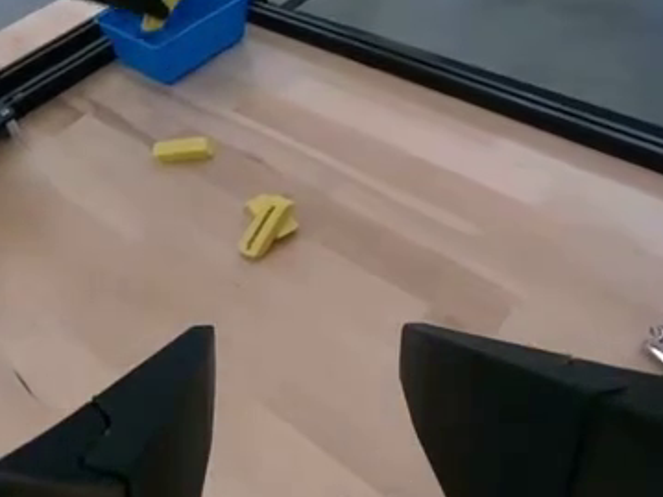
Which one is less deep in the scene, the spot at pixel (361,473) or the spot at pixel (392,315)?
spot at pixel (361,473)
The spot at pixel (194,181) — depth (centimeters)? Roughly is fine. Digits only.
56
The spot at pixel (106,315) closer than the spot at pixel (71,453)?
No.
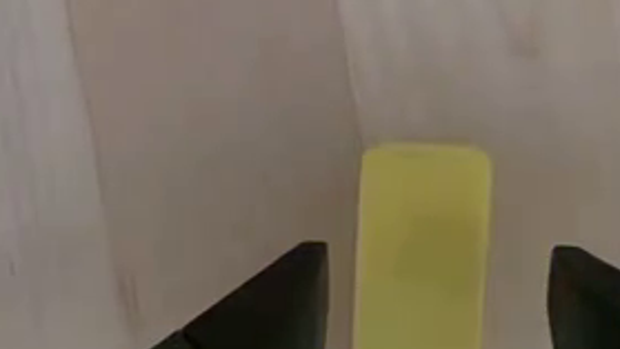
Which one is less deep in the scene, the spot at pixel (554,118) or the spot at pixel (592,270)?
spot at pixel (592,270)
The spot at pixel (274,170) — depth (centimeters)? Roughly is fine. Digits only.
13
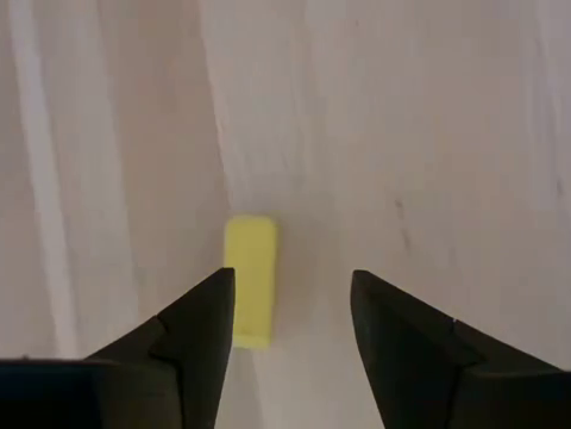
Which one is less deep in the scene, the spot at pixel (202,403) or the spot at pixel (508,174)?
spot at pixel (202,403)
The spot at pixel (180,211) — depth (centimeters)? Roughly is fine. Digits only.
17
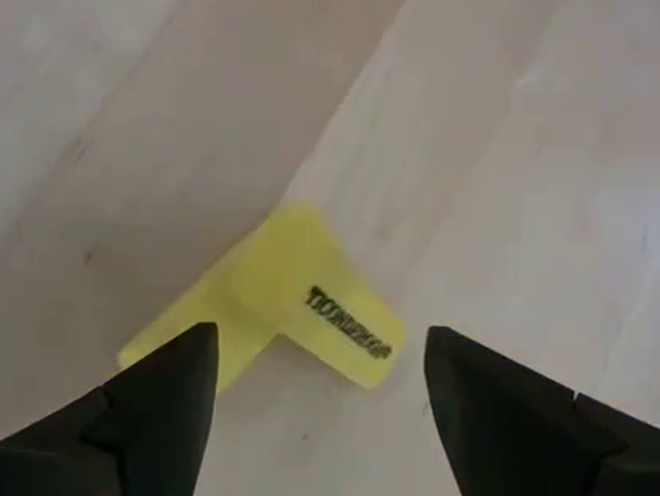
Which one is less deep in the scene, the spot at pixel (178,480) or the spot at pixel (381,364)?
spot at pixel (178,480)
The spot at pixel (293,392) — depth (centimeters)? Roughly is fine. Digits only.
14
